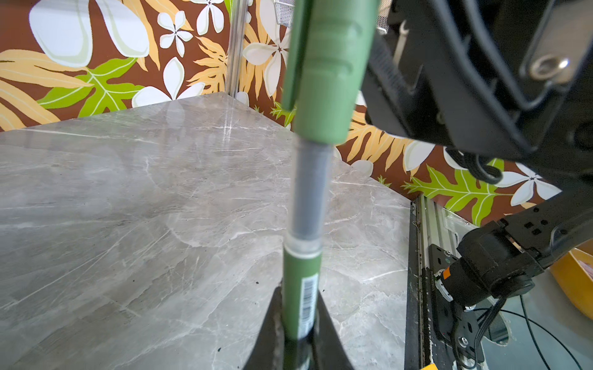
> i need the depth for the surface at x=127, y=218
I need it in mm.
approximately 306 millimeters
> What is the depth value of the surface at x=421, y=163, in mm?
approximately 599 millimeters
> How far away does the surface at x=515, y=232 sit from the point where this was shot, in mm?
approximately 295 millimeters
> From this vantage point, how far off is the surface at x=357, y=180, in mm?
approximately 586 millimeters
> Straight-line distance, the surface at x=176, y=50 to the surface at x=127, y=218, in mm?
approximately 441 millimeters
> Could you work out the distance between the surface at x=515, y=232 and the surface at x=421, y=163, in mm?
approximately 329 millimeters
